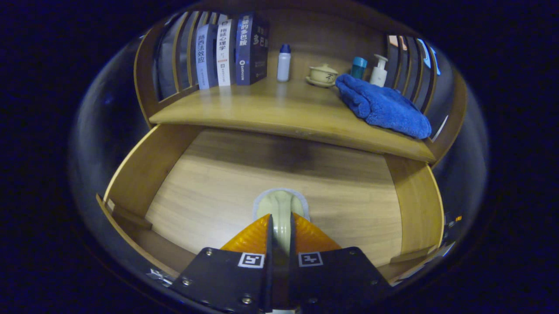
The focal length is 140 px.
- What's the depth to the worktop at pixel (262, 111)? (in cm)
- 17.9 cm
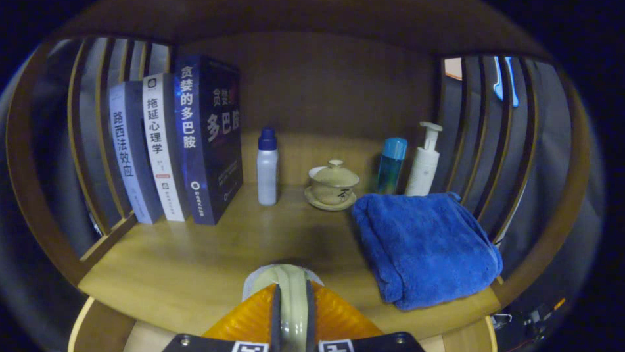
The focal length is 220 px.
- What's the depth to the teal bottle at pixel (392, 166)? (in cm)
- 33.1 cm
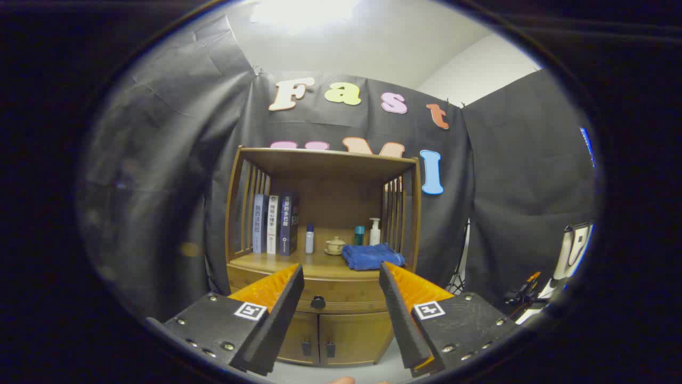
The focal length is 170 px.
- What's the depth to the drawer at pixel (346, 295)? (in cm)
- 39.8 cm
